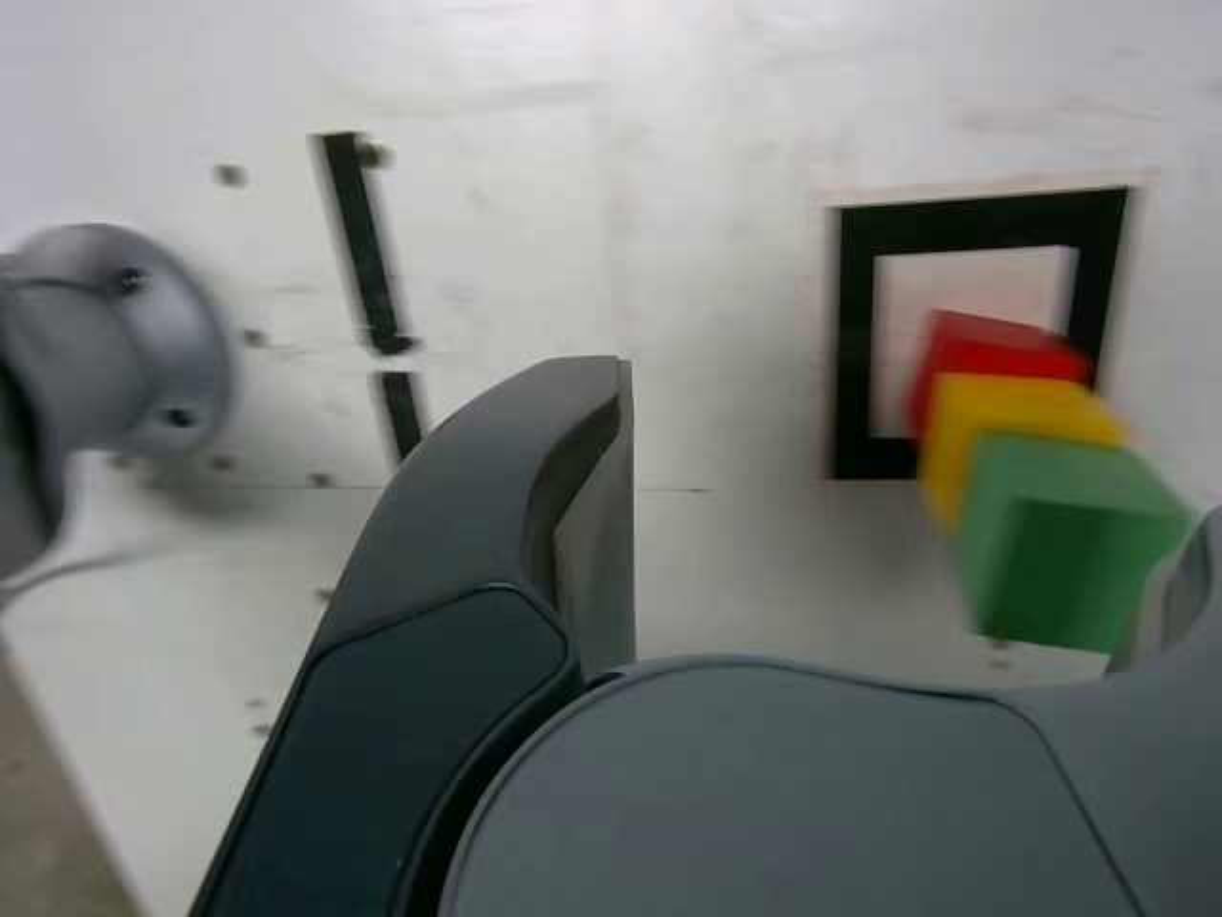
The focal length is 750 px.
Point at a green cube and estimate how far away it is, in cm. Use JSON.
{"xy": [1062, 535], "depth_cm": 17.3}
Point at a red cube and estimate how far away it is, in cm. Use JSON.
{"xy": [982, 344], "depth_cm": 23.5}
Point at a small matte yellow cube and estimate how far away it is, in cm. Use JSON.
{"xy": [974, 405], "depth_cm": 21.3}
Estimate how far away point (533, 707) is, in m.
0.066
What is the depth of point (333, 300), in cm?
31.0
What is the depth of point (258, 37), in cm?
27.2
